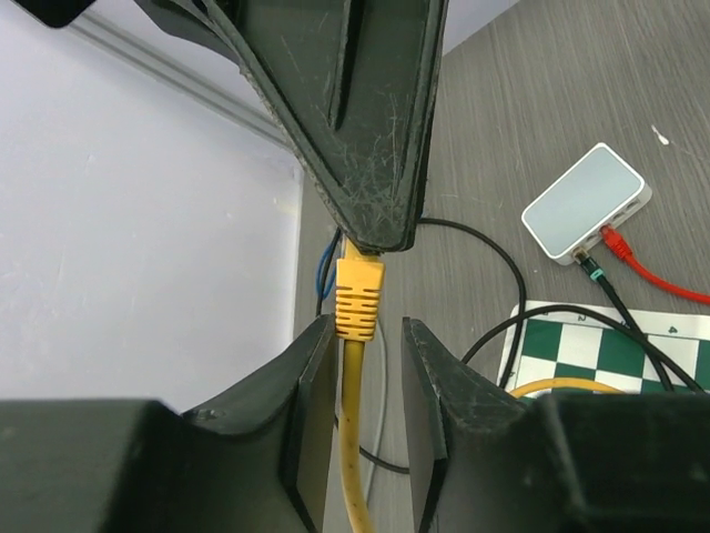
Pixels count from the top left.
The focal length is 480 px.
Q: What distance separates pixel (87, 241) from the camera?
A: roughly 62.3 cm
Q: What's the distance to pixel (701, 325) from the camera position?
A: roughly 35.3 cm
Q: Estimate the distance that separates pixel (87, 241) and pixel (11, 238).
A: roughly 7.8 cm
